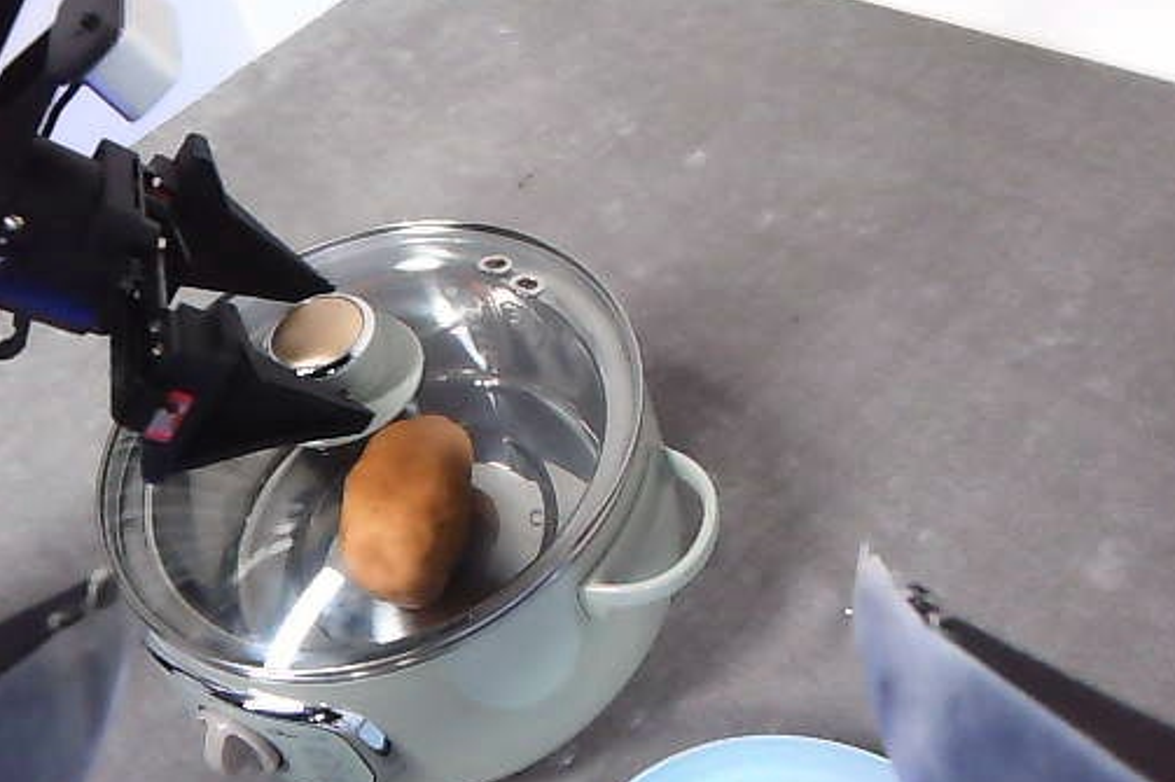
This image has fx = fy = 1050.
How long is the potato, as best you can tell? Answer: It's 8.5 centimeters long.
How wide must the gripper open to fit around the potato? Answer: Probably around 5.7 centimeters.
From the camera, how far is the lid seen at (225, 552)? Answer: It's roughly 50.9 centimeters from the lens.
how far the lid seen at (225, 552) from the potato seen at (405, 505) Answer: Roughly 10.9 centimeters in a straight line.
